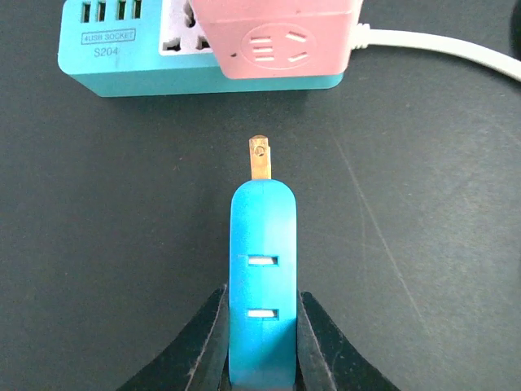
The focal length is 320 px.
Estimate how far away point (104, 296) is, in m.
0.191
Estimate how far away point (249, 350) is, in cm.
6.4
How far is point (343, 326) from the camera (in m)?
0.168
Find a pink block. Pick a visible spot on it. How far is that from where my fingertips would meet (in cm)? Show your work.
Where the fingertips would meet: pixel (263, 308), depth ≈ 9.6 cm
Pink block: pixel (259, 38), depth ≈ 12.3 cm
Ahead = object depth − fingertip depth = 12.3 − 9.6 = 2.7 cm
Right of the fingertips ≈ -0.1 cm
Down from the fingertips ≈ -9.5 cm
Straight-line distance = √(ahead² + right² + down²) = √(2.7² + (-0.1)² + (-9.5)²) = 9.9 cm
